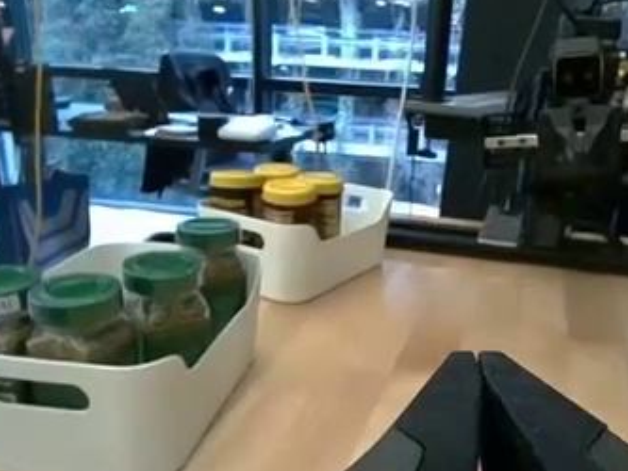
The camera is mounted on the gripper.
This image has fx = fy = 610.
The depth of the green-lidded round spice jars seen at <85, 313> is 327 millimeters.
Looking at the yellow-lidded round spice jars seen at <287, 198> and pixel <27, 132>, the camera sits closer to the yellow-lidded round spice jars seen at <287, 198>.
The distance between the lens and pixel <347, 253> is 646 millimeters.
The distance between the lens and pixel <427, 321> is 561 millimeters.
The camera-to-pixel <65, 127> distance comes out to 2305 millimeters.
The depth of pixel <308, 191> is 585 millimeters.
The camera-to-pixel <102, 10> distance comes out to 3746 millimeters.
